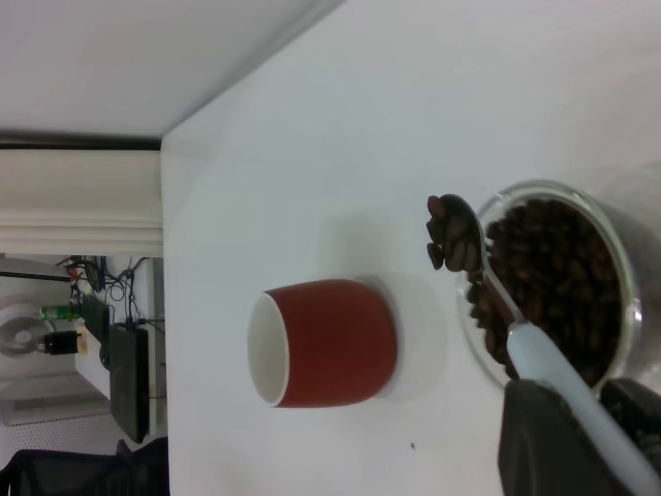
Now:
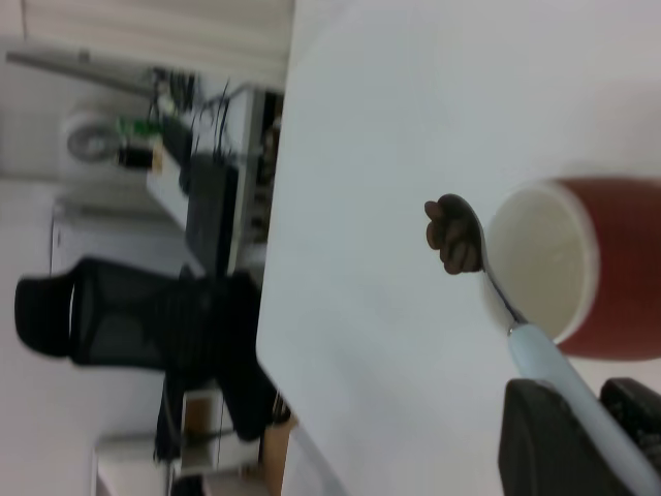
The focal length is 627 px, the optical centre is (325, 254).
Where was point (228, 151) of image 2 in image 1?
[138, 316]
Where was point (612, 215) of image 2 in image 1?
[299, 300]
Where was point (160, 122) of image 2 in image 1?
[81, 303]
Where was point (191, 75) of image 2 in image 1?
[101, 257]
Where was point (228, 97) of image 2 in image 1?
[133, 269]
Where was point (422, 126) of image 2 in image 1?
[246, 266]
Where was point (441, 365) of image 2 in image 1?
[286, 450]
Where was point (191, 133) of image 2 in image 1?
[107, 308]
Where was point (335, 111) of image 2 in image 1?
[195, 266]
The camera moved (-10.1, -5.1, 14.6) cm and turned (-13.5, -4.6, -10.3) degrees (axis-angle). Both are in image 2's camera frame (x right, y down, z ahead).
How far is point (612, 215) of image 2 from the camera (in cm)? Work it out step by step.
Match in image 1: (299, 300)
Lens distortion: small
Corrected for the turn = (299, 300) rotated by (13.5, 4.6, 10.3) degrees = (355, 151)
Parallax in x = 355 - 612 = -257 px
Pixels from centre = 355 - 325 = 30 px
Depth = (focal length · move right - pixels from centre · move ahead) / parallax = (627 · (-10.1) - 30 · 14.6) / (-257) = (-6332.7 - 438) / (-257) = -6770.7 / (-257) = 26.3 cm
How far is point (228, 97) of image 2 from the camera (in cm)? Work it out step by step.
Match in image 1: (133, 269)
Lens distortion: small
Corrected for the turn = (133, 269) rotated by (13.5, 4.6, 10.3) degrees = (196, 90)
Parallax in x = 196 - 228 = -32 px
Pixels from centre = 196 - 325 = -129 px
Depth = (focal length · move right - pixels from centre · move ahead) / parallax = (627 · (-10.1) - (-129) · 14.6) / (-32) = (-6332.7 - (-1883.4)) / (-32) = -4449.3 / (-32) = 139.0 cm
